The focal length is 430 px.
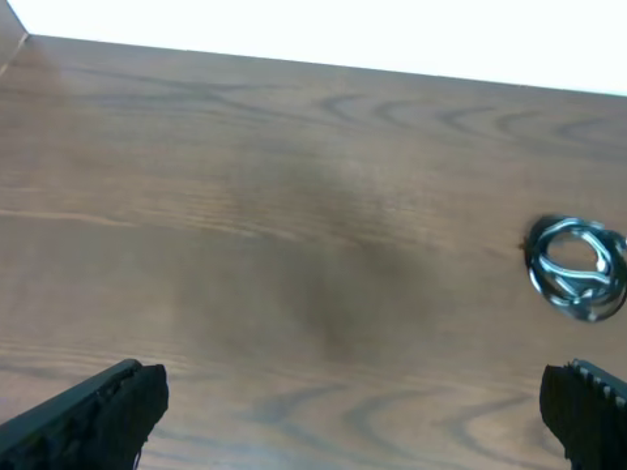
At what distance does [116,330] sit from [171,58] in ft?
1.526

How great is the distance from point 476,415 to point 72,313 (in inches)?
19.00

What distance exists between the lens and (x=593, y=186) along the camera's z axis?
611 mm

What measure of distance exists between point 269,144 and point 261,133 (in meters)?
0.024

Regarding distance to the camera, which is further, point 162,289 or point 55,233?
point 55,233

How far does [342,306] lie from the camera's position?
0.526 meters

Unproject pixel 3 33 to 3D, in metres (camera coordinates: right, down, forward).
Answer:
(-0.480, -0.315, 0.711)

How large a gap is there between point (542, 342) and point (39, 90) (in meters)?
0.817

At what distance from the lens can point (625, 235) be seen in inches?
22.35

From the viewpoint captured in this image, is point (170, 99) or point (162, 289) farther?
point (170, 99)

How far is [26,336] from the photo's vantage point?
0.515 metres

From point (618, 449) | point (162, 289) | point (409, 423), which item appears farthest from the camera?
point (162, 289)

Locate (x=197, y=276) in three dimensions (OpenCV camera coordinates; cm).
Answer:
(-14.2, 5.1, 54.8)

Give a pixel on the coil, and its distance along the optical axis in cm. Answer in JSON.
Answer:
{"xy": [579, 266], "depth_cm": 54.8}

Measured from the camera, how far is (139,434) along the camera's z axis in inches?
3.53

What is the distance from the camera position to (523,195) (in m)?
0.604

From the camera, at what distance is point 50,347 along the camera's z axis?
50.8 cm

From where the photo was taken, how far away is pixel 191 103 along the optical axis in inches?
27.12
